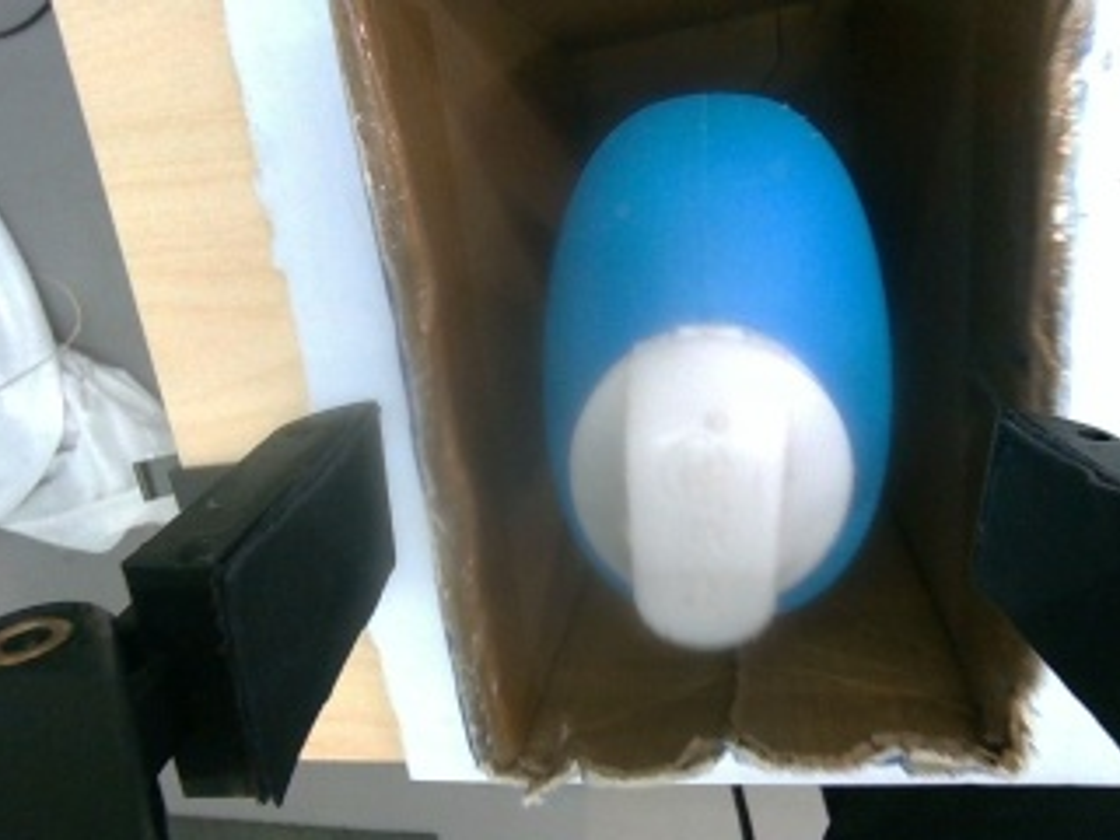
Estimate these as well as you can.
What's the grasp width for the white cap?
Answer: 2.6 cm
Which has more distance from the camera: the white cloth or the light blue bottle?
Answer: the white cloth
